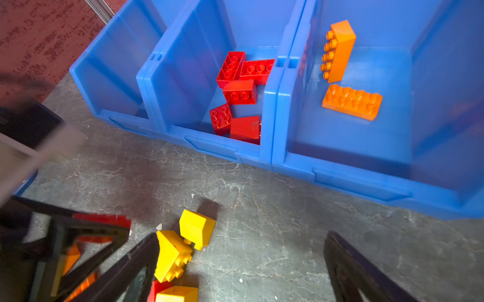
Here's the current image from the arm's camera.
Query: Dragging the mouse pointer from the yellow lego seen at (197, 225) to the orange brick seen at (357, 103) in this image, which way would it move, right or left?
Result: Right.
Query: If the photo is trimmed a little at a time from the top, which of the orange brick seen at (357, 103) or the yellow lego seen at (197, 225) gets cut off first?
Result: The orange brick.
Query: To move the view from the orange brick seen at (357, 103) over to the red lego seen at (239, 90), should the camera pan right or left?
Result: Left.
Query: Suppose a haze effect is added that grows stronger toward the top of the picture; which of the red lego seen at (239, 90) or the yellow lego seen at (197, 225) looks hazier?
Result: The red lego.
